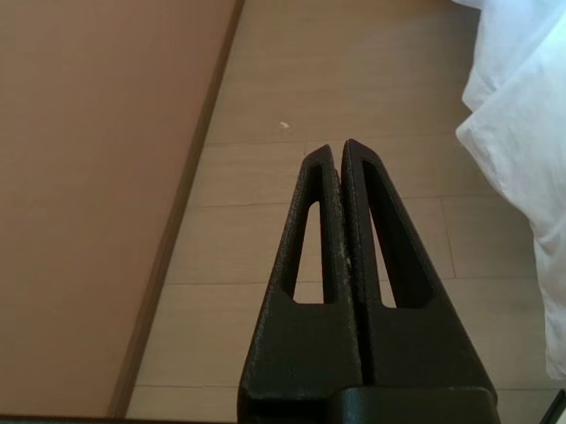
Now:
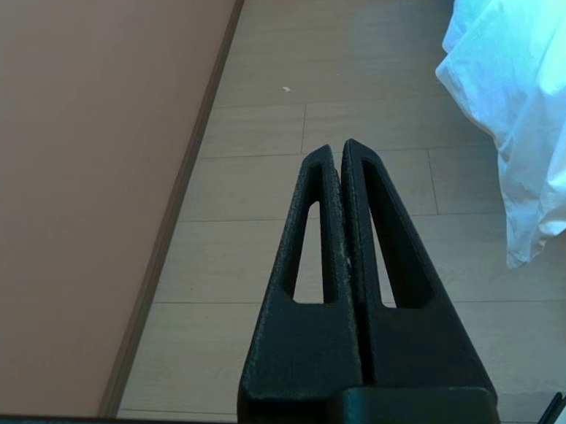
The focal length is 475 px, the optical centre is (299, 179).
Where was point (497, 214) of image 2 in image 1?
[526, 284]
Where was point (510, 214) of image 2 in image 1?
[552, 316]
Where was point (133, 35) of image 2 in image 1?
[109, 84]
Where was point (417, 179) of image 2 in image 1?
[430, 235]
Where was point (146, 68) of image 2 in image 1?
[125, 118]
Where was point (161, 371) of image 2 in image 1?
out of view
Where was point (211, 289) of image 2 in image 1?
[201, 369]
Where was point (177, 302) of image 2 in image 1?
[162, 385]
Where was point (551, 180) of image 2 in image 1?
out of view
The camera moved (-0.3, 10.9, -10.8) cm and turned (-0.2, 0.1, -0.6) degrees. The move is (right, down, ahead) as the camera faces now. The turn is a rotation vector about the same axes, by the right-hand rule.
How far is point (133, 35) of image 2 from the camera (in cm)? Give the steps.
In image 1: (109, 84)
Lens distortion: small
Corrected for the turn = (109, 84) rotated by (0.2, -0.1, 0.6) degrees = (109, 80)
Disparity in y = 80 − 35 = 45 px
Pixels from centre = 80 − 179 = -99 px
Depth = (focal length × move down − pixels from centre × move ahead) / disparity = (475 × 10.9 − (-99) × (-10.8)) / 45 = (5177.5 − 1069.2) / 45 = 4108.3 / 45 = 91.3 cm
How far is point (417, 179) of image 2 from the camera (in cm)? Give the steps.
In image 1: (430, 235)
Lens distortion: small
Corrected for the turn = (430, 235) rotated by (0.2, -0.1, 0.6) degrees = (428, 235)
Disparity in y = 235 − 179 = 56 px
Pixels from centre = 235 − 179 = 56 px
Depth = (focal length × move down − pixels from centre × move ahead) / disparity = (475 × 10.9 − 56 × (-10.8)) / 56 = (5177.5 − (-604.8)) / 56 = 5782.3 / 56 = 103.3 cm
